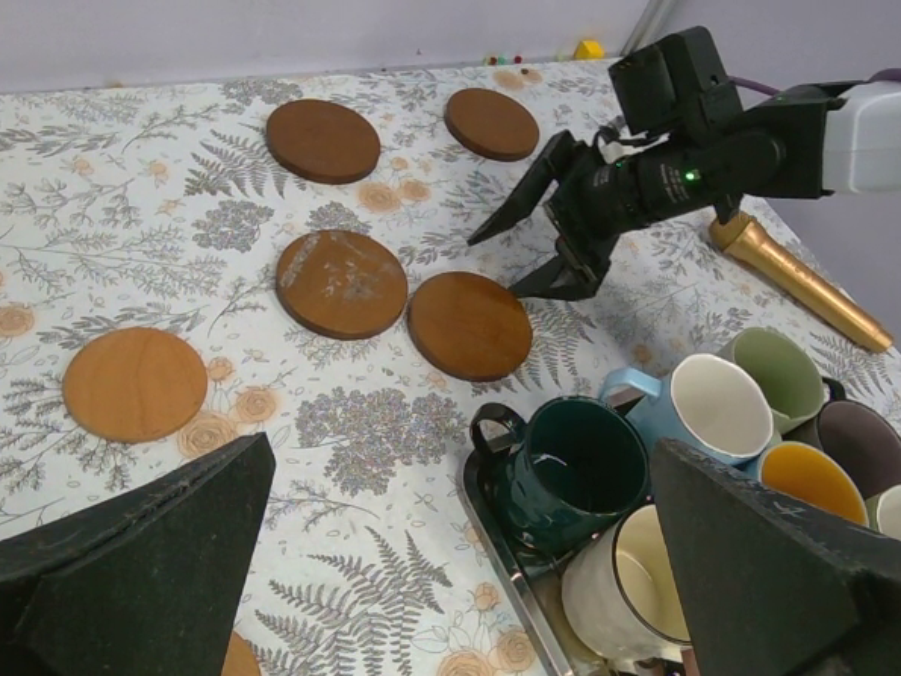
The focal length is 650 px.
Choose one: which is farther from the gripper's fingertips, the tray at (538, 590) or the glossy brown coaster at (467, 317)?
[A] the glossy brown coaster
[B] the tray
Answer: [A]
Regarding the picture, is the glossy brown coaster at (467, 317) down or up from the dark green cup at (570, 473)?
[A] down
[B] up
Answer: [B]
Would the fingertips go beyond being level with the dark green cup at (570, 473) if the gripper moved 14 centimetres the way it points?
[A] No
[B] Yes
Answer: [A]
